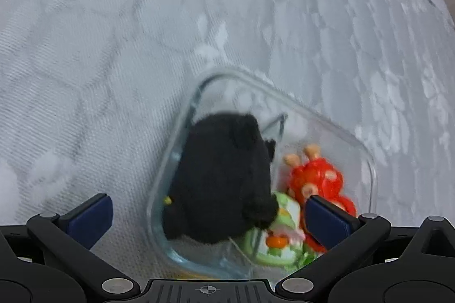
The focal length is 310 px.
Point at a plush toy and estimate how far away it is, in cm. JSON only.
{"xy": [219, 193], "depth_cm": 17.4}
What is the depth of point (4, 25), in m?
0.201
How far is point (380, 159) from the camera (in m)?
0.342
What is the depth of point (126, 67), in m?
0.237
